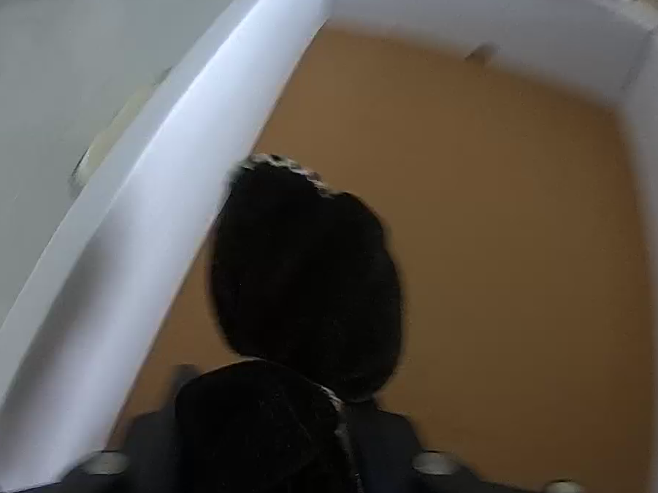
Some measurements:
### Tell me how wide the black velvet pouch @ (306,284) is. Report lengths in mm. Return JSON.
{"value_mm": 48}

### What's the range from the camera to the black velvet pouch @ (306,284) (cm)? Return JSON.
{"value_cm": 9.5}

